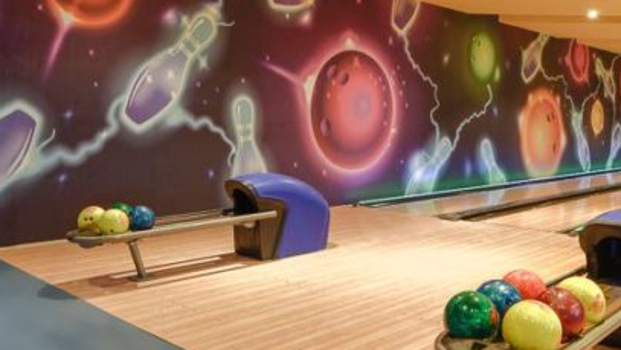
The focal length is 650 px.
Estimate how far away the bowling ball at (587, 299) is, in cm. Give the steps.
Opposite edges: (566, 277), (601, 321)
True size ≈ 19.6 cm
Size in the image = √((601 − 566)² + (321 − 277)²) = 56 px
Depth = focal length × true size / size in the image = 650 × 19.6 / 56 = 227.5 cm
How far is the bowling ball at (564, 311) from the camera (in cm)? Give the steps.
Opposite edges: (549, 285), (579, 337)
True size ≈ 19.4 cm
Size in the image = √((579 − 549)² + (337 − 285)²) = 60 px
Depth = focal length × true size / size in the image = 650 × 19.4 / 60 = 210.2 cm
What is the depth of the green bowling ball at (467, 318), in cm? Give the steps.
Opposite edges: (443, 315), (498, 315)
True size ≈ 17.5 cm
Size in the image = 498 − 443 = 55 px
Depth = focal length × true size / size in the image = 650 × 17.5 / 55 = 206.8 cm
